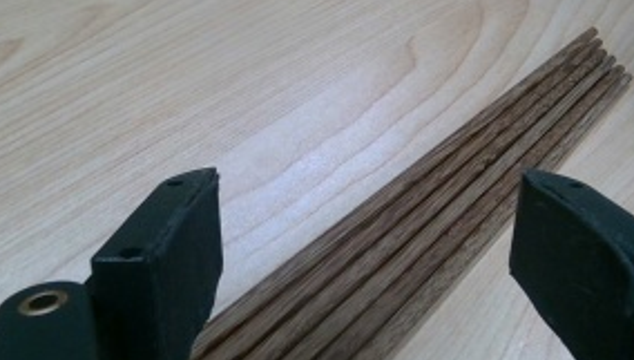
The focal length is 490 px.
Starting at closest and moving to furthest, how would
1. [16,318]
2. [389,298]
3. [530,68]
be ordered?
[16,318], [389,298], [530,68]

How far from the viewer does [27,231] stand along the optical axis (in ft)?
0.503

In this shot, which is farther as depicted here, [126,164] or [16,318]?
[126,164]

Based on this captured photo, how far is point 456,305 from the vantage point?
0.157 metres

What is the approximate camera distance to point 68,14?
20.2 cm

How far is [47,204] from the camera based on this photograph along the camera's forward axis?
0.159 metres

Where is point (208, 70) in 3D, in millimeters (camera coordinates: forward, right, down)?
(195, -44, -44)

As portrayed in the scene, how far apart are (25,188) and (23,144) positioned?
0.061ft

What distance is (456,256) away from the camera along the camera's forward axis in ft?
0.528

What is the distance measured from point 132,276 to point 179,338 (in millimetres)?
16

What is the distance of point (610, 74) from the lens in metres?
0.215

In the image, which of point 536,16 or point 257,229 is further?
point 536,16

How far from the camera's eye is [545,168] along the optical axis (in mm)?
183

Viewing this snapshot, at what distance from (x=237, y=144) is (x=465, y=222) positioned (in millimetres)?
86

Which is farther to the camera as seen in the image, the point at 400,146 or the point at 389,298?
the point at 400,146

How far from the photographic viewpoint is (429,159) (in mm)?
180

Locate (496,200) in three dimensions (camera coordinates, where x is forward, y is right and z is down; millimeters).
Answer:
(174, 65, 7)

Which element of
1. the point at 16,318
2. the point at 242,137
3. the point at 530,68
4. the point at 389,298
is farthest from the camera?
the point at 530,68

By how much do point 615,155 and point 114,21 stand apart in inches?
8.46

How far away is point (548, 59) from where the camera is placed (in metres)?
0.222

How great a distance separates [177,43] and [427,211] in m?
0.122

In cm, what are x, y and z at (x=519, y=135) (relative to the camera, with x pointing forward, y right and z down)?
(19.2, 8.0, -1.8)

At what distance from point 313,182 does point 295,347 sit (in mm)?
58
